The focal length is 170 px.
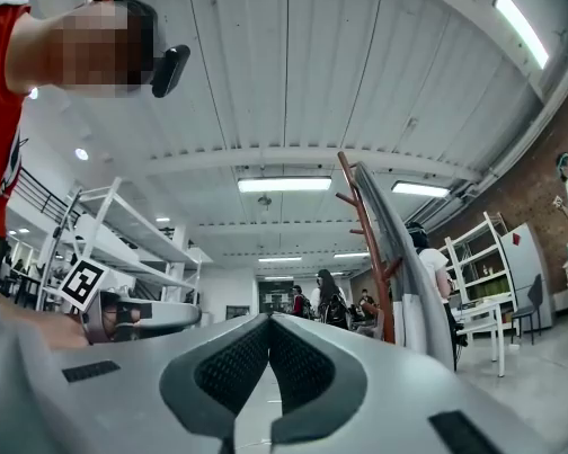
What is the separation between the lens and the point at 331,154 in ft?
6.332

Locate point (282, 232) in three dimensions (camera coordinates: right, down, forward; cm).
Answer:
(-3.5, 12.3, 368.0)

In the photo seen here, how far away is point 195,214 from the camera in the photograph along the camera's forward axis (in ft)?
9.927

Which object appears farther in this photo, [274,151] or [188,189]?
[188,189]

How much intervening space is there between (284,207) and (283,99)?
1.852 metres

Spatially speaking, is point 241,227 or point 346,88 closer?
point 346,88

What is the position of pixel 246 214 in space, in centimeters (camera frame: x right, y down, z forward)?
(-71.5, -23.5, 316.5)

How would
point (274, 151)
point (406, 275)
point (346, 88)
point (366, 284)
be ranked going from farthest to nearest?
point (366, 284)
point (274, 151)
point (346, 88)
point (406, 275)

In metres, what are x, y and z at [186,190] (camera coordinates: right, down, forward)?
(-1.553, -0.577, 2.440)

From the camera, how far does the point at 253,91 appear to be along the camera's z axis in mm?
1319

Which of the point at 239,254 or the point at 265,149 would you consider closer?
the point at 265,149

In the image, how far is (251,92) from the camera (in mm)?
1330

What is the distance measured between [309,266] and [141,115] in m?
5.255

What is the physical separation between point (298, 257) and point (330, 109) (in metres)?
3.664

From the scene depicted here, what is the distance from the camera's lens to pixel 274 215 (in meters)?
3.252

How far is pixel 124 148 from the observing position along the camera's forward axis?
156.3cm

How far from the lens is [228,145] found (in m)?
1.834

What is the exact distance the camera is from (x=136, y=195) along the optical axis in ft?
7.758

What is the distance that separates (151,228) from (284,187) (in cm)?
155.4

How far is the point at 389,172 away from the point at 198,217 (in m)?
3.459

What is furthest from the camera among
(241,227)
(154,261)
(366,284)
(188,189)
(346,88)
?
(366,284)

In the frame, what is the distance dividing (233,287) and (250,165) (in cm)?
406.2

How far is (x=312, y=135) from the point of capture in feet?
5.920
